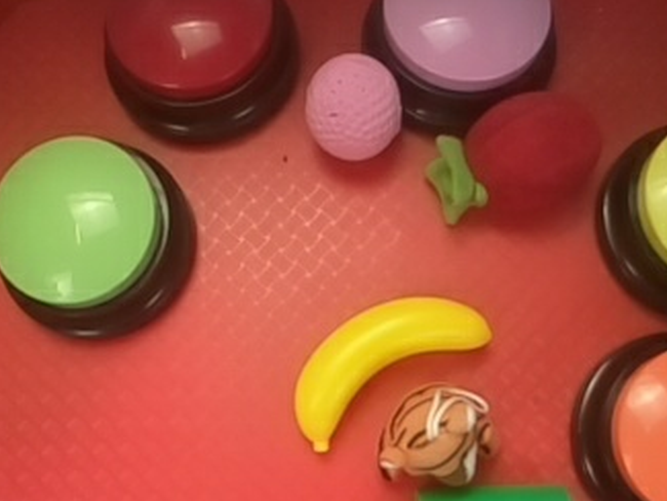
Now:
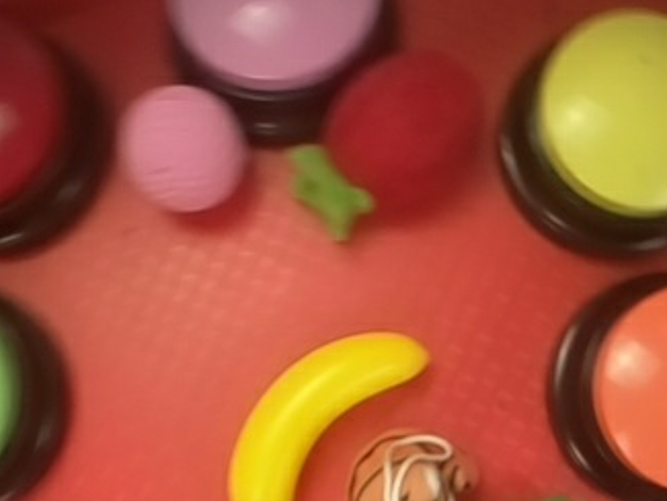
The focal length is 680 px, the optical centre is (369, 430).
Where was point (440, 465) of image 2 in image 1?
[478, 413]
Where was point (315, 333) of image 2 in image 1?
[404, 289]
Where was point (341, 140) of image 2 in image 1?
[479, 142]
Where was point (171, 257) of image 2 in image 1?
[310, 190]
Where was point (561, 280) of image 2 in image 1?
[616, 317]
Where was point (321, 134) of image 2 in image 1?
[464, 132]
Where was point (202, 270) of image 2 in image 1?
[331, 208]
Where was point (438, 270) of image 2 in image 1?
[519, 274]
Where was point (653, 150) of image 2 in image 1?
out of view
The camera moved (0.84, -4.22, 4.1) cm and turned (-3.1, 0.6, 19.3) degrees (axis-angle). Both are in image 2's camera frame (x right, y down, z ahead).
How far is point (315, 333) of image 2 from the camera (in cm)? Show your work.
Match in image 1: (404, 289)
Lens distortion: small
Corrected for the turn = (404, 289) rotated by (3.1, -0.6, -19.3) degrees = (342, 248)
Shift in y = 248 - 333 = -85 px
Pixels from centre = 248 - 430 = -182 px
Depth = (focal length × move down - pixels from centre × move ahead) / shift = (680 × (-4.22) - (-182) × 4.1) / (-85) = (-2869.6 - (-746.2)) / (-85) = -2123.4 / (-85) = 25.0 cm
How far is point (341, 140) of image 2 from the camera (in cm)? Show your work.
Match in image 1: (479, 142)
Lens distortion: small
Corrected for the turn = (479, 142) rotated by (3.1, -0.6, -19.3) degrees = (365, 79)
Shift in y = 79 - 140 = -61 px
Pixels from centre = 79 - 430 = -351 px
Depth = (focal length × move down - pixels from centre × move ahead) / shift = (680 × (-4.22) - (-351) × 4.1) / (-61) = (-2869.6 - (-1439.1)) / (-61) = -1430.5 / (-61) = 23.5 cm
